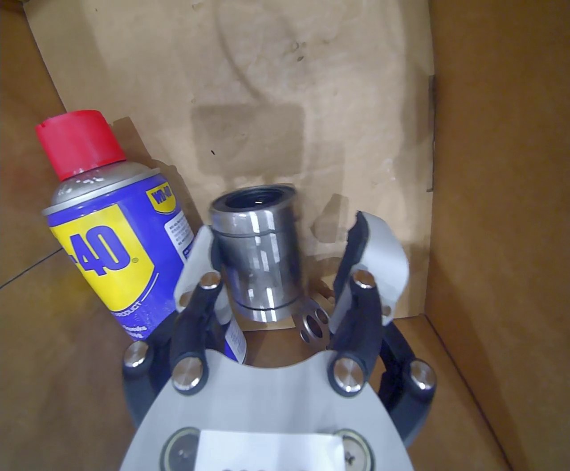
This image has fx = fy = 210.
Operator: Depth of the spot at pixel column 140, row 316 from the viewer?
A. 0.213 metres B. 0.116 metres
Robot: B
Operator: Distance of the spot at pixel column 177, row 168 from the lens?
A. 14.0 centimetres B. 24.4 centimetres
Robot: A
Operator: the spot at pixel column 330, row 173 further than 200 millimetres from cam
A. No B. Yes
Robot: A
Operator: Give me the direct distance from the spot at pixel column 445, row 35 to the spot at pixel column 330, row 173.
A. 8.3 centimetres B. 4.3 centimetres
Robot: A
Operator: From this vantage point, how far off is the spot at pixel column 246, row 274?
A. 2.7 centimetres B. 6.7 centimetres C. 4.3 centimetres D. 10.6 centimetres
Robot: D
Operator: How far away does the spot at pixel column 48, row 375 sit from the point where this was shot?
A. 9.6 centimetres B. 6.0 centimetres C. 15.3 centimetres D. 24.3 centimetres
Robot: A
